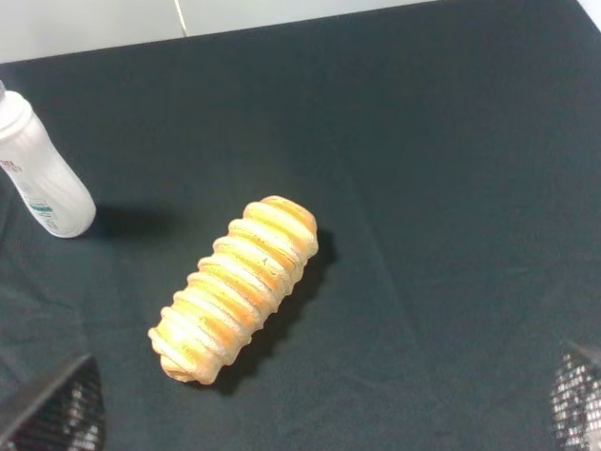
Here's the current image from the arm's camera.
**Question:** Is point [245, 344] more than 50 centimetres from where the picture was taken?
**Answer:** nope

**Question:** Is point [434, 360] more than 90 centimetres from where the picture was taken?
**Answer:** nope

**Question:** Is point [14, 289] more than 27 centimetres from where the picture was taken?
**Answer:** yep

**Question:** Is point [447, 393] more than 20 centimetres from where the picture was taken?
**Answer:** yep

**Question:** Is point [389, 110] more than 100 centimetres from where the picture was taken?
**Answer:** nope

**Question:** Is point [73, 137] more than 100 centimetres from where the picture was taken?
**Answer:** nope

